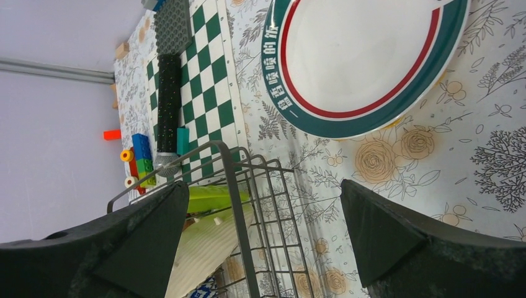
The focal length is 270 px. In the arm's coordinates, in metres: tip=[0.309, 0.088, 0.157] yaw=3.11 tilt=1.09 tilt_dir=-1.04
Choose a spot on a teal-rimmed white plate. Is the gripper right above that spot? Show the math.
Teal-rimmed white plate: pixel (356, 55)
Spot straight below the gripper: (379, 167)
Offset right in the image ≈ -0.022 m
Offset up in the image ≈ 0.110 m
Image right, in the arm's axes = (cos(yaw), sin(yaw)) = (cos(3.11), sin(3.11)) = (-1.000, 0.032)
Image up, in the arm's axes = (-sin(yaw), cos(yaw)) = (-0.032, -1.000)
Move = offset right × image right + offset up × image up = -0.022 × (-1.000, 0.032) + 0.110 × (-0.032, -1.000) = (0.018, -0.111) m
Goal = tip + move = (0.309, 0.088) + (0.018, -0.111) = (0.327, -0.023) m
Length of the move = √(0.018² + (-0.111)²) = 0.112 m
Lined up (within 0.02 m)? 0.112 ≥ 0.02, so no
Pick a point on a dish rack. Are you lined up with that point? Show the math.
Dish rack: pixel (263, 277)
Spot straight below the gripper: (379, 167)
Offset right in the image ≈ -0.160 m
Offset up in the image ≈ -0.165 m
Image right, in the arm's axes = (cos(yaw), sin(yaw)) = (cos(3.11), sin(3.11)) = (-1.000, 0.032)
Image up, in the arm's axes = (-sin(yaw), cos(yaw)) = (-0.032, -1.000)
Move = offset right × image right + offset up × image up = -0.160 × (-1.000, 0.032) + (-0.165) × (-0.032, -1.000) = (0.165, 0.160) m
Goal = tip + move = (0.309, 0.088) + (0.165, 0.160) = (0.474, 0.248) m
Length of the move = √(0.165² + 0.160²) = 0.230 m
Lined up (within 0.02 m)? 0.230 ≥ 0.02, so no
